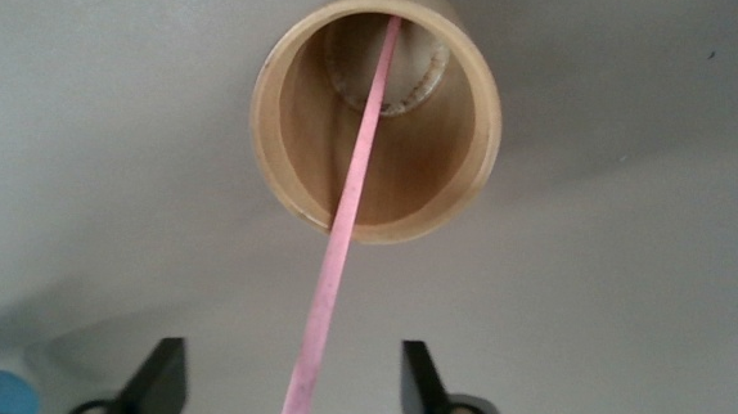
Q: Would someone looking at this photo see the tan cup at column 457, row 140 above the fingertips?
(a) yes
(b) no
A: (a)
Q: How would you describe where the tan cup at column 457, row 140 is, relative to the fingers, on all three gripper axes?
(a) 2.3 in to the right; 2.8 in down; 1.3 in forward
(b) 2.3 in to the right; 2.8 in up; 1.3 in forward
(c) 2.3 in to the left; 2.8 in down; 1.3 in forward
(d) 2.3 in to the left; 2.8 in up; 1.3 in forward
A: (b)
